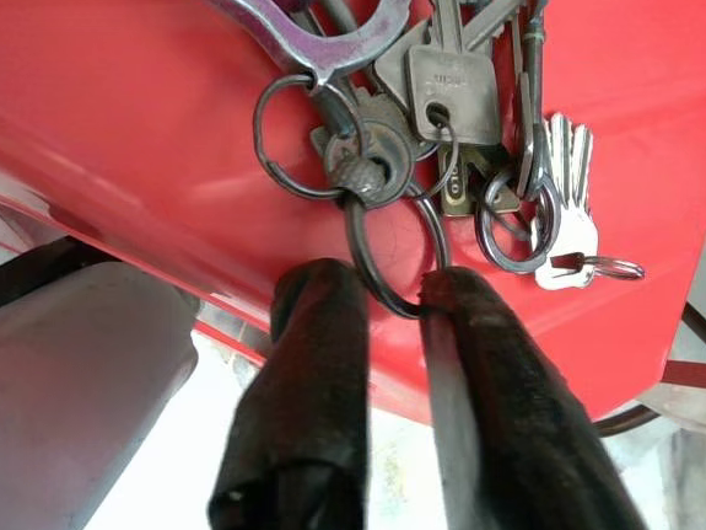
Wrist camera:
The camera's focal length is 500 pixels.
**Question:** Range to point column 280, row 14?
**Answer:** 8.3cm

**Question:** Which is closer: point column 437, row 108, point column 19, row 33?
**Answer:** point column 19, row 33

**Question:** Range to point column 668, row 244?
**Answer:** 15.1cm

